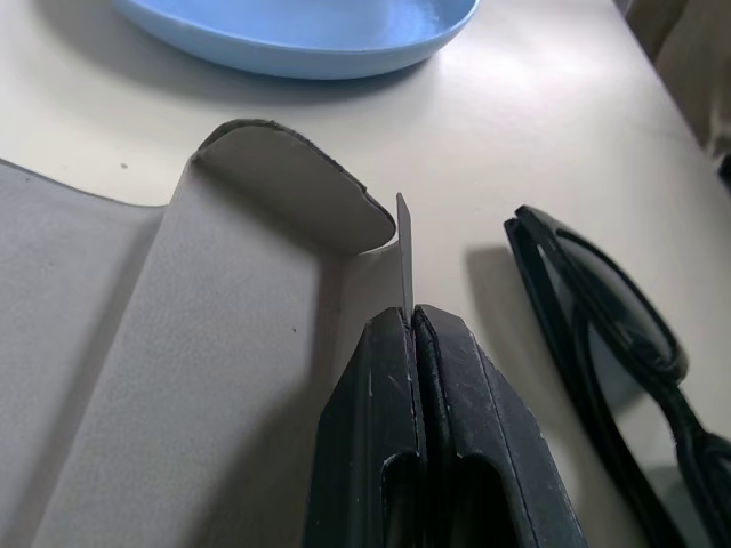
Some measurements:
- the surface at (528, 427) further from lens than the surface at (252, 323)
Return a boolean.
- false
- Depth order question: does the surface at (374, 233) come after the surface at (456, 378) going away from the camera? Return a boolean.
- true
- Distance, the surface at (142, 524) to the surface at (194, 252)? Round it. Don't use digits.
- six centimetres
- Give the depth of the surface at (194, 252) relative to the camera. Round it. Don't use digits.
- eleven centimetres
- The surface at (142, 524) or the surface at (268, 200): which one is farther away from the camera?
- the surface at (268, 200)
